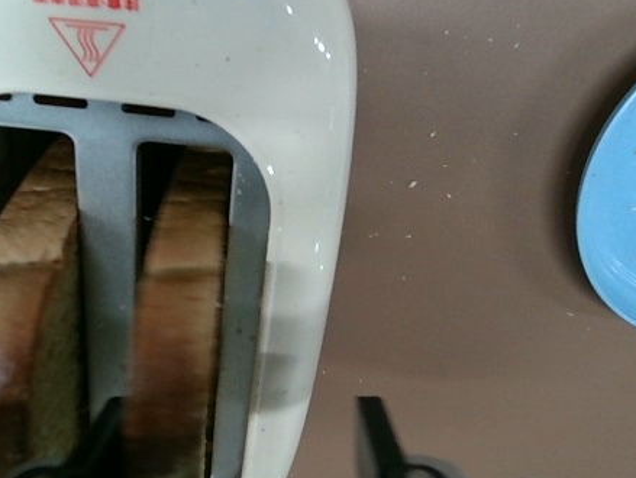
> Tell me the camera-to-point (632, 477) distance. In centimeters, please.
43.9 cm
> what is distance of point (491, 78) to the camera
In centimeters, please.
29.4 cm
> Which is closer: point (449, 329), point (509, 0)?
point (509, 0)
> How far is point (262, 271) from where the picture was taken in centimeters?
15.2 cm
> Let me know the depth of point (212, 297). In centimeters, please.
13.0 cm
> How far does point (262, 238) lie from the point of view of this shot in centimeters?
14.8 cm
